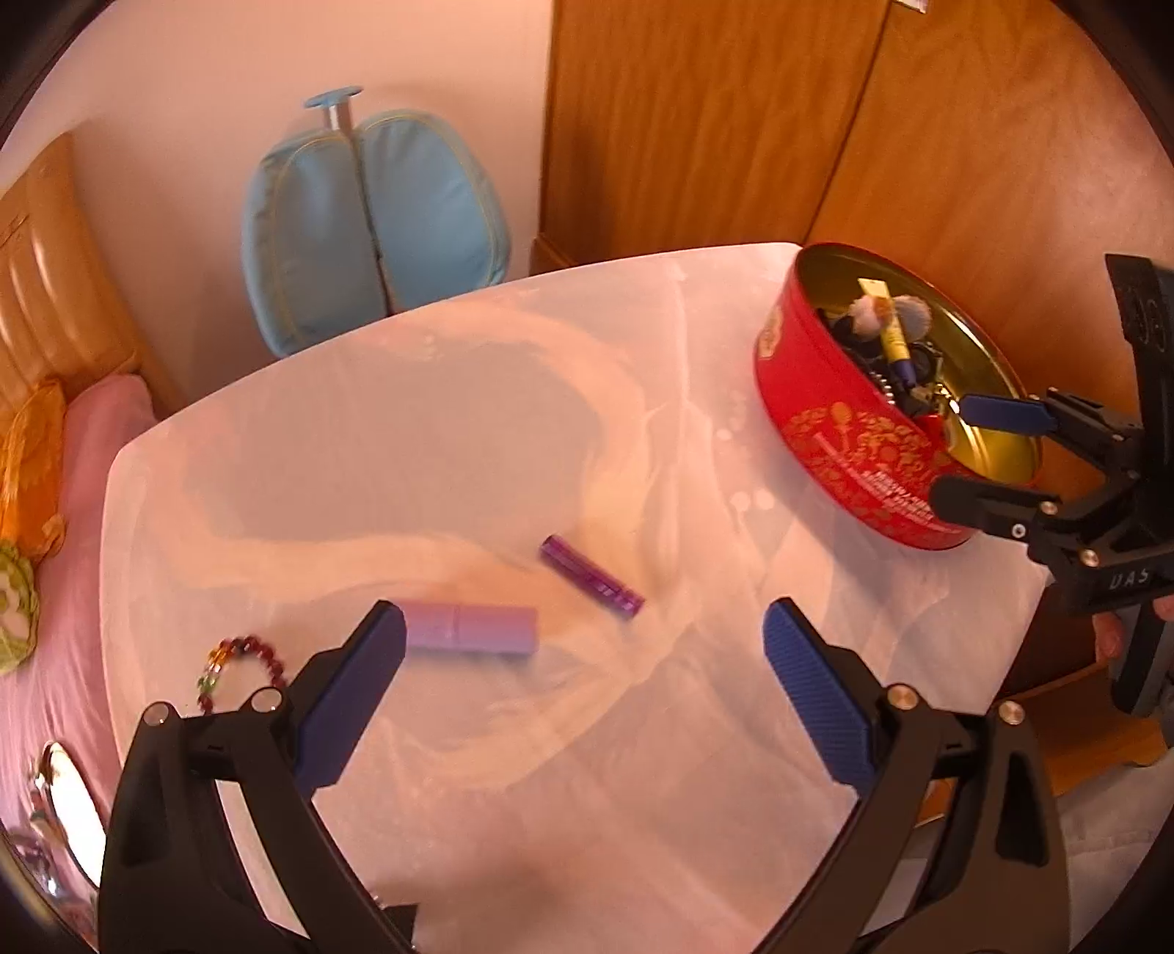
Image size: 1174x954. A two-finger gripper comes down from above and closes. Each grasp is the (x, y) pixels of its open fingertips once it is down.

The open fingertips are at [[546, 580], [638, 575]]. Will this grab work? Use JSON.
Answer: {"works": false, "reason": "slips"}

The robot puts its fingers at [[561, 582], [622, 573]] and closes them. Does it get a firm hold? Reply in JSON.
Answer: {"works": false, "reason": "slips"}

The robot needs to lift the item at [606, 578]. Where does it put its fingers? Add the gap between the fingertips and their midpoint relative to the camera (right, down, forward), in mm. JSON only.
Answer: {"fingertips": [[573, 601], [610, 555]], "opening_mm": 32, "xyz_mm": [5, 49, 225]}

